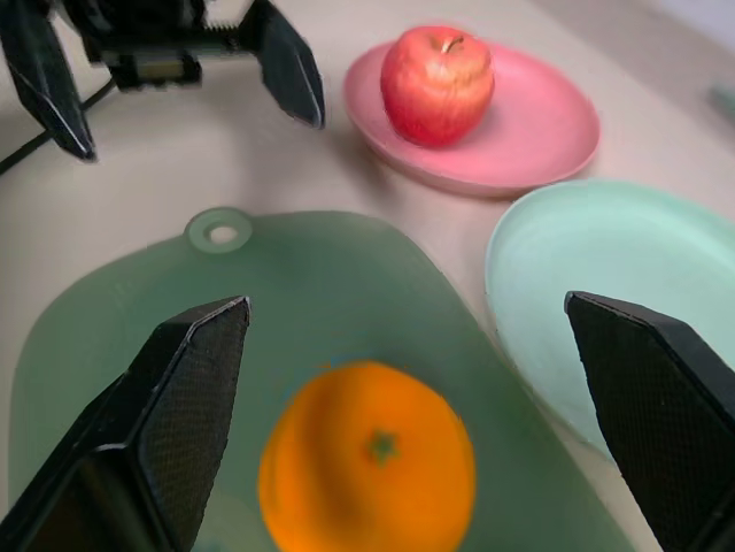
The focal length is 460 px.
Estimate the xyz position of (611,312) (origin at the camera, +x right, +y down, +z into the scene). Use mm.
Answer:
(47, 7, 85)

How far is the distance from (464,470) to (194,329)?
124 millimetres

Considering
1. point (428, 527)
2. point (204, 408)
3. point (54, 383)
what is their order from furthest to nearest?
point (54, 383) > point (428, 527) > point (204, 408)

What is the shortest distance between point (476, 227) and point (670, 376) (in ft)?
0.749

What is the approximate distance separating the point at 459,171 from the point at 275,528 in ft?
0.830

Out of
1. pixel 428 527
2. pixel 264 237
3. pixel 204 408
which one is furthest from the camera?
pixel 264 237

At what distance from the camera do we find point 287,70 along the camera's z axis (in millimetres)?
188

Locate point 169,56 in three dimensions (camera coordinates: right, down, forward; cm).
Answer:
(-8.5, -9.7, 20.0)

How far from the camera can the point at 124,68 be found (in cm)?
19.6

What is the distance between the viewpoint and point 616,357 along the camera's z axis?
0.272 ft

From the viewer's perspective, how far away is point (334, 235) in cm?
27.4

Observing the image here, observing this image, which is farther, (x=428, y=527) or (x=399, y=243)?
(x=399, y=243)

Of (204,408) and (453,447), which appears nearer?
(204,408)

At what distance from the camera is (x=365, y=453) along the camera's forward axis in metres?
0.146

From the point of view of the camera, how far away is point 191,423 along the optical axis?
69mm

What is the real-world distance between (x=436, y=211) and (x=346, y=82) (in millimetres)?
131

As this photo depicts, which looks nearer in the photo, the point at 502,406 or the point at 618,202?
the point at 502,406

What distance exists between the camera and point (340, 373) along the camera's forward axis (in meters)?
0.163

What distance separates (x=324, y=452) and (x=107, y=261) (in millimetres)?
175

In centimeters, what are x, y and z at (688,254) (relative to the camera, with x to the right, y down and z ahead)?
(21.1, -1.3, 28.9)

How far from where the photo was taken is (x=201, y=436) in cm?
7.3

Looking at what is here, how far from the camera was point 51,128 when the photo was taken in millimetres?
137

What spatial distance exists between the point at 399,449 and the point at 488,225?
18.2 centimetres
